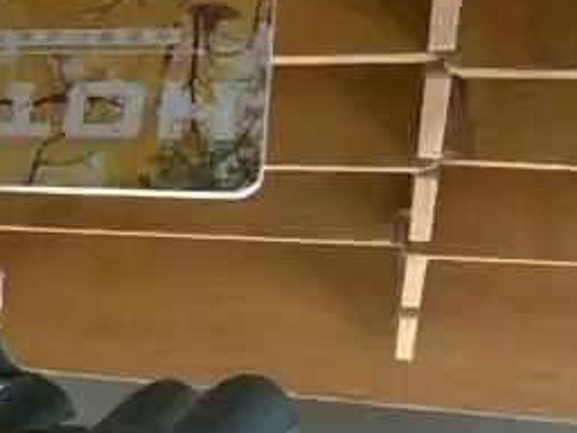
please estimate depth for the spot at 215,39 Roughly 11.6 cm
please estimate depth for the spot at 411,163 Roughly 16.7 cm
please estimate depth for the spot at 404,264 Roughly 19.9 cm
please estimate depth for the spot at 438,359 Roughly 23.8 cm
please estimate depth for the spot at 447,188 Roughly 19.0 cm
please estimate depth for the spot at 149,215 Roughly 19.2 cm
